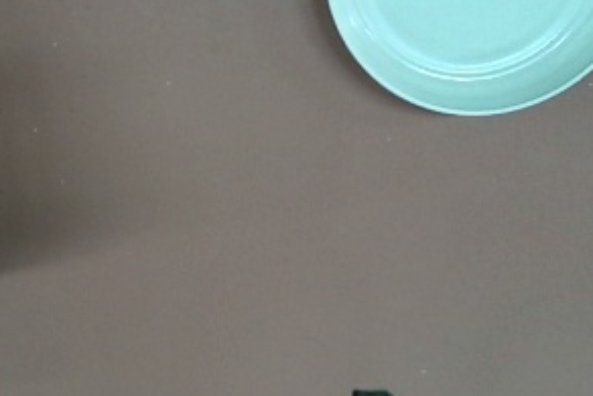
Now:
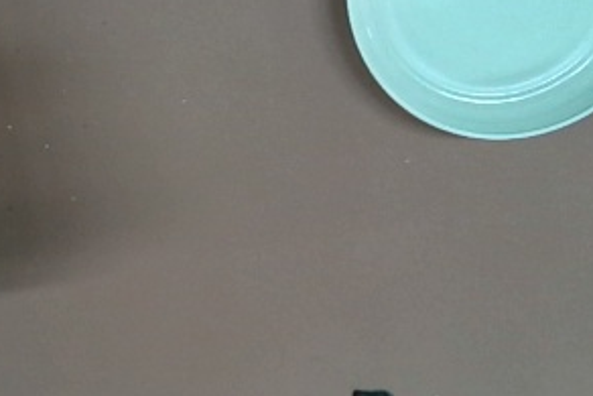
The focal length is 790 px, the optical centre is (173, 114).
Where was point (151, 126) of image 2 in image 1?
[137, 109]
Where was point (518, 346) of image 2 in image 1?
[502, 320]
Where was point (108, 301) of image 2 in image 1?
[98, 282]
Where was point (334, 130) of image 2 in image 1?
[316, 110]
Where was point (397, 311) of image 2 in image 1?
[382, 288]
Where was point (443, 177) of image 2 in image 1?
[425, 154]
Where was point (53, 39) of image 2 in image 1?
[39, 24]
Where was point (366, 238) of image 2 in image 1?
[350, 216]
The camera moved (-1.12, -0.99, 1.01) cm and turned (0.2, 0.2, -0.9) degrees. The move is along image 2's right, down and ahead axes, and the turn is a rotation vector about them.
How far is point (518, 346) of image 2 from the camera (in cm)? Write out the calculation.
Match in image 1: (502, 320)
Lens distortion: small
With the camera's turn undone = (502, 320) rotated by (-0.2, -0.2, 0.9) degrees = (496, 328)
Parallax in x = 496 - 518 = -22 px
Pixels from centre = 496 - 173 = 323 px
Depth = (focal length * move right - pixels from centre * move ahead) / parallax = (790 * (-1.12) - 323 * 1.01) / (-22) = (-884.8 - 326.23) / (-22) = -1211.03 / (-22) = 55.0 cm
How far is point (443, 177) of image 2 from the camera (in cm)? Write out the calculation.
Match in image 1: (425, 154)
Lens distortion: small
With the camera's turn undone = (425, 154) rotated by (-0.2, -0.2, 0.9) degrees = (421, 161)
Parallax in x = 421 - 443 = -22 px
Pixels from centre = 421 - 173 = 248 px
Depth = (focal length * move right - pixels from centre * move ahead) / parallax = (790 * (-1.12) - 248 * 1.01) / (-22) = (-884.8 - 250.48) / (-22) = -1135.28 / (-22) = 51.6 cm
